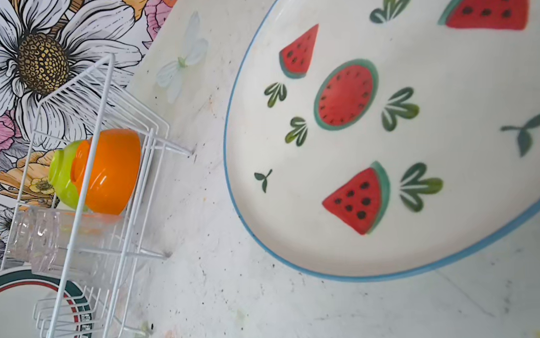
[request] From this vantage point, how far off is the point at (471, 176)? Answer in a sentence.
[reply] From where the picture was taken, the point at (471, 176) is about 0.161 m away.
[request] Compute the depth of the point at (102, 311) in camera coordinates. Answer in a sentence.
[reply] The distance from the camera to the point at (102, 311) is 0.413 m.
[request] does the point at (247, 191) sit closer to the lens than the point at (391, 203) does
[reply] Nope
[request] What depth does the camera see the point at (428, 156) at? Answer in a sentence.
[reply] The picture puts the point at (428, 156) at a depth of 0.176 m.
